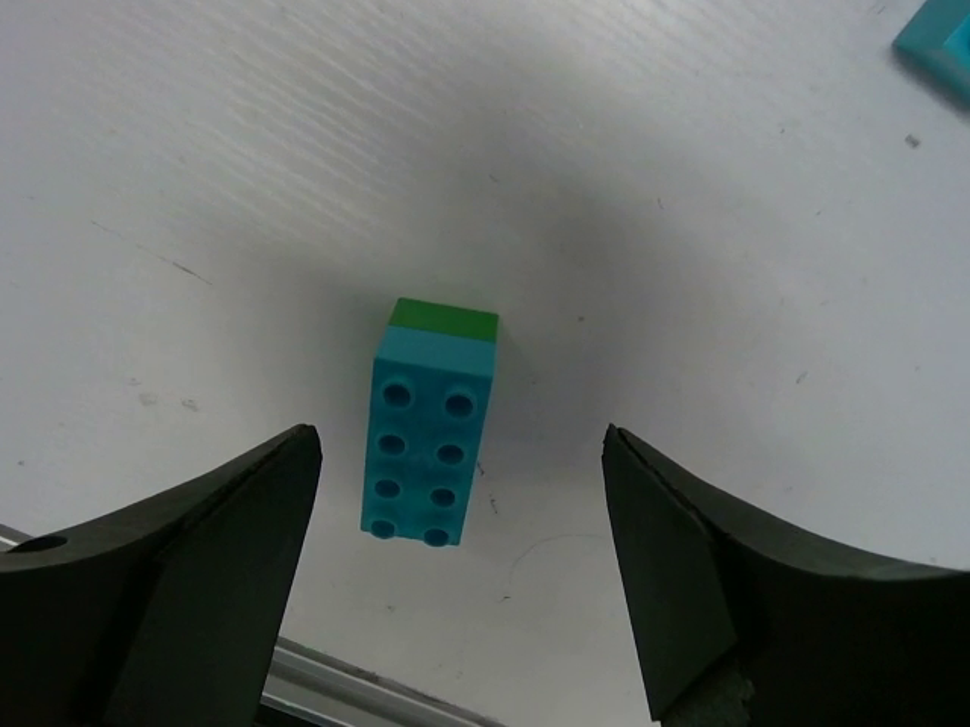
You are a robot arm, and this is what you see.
**Question:** Tell me the sideways distance I'd have to cover to line up with the cyan lego at (432, 377).
**Answer:** Left 0.3 inches.

**Question:** How far in front of the tool tip does the green brick at (413, 314) sit along the gripper's pointing direction, ignoring sideways offset?
Options: 1.6 inches | 6.8 inches | 3.3 inches
**Answer:** 1.6 inches

**Question:** You're trying to reach the green brick at (413, 314). Move left or right?
Options: right | left
**Answer:** left

**Question:** What forward distance along the gripper's axis separates the fingertips from the cyan lego at (432, 377)?
**Answer:** 0.5 inches.

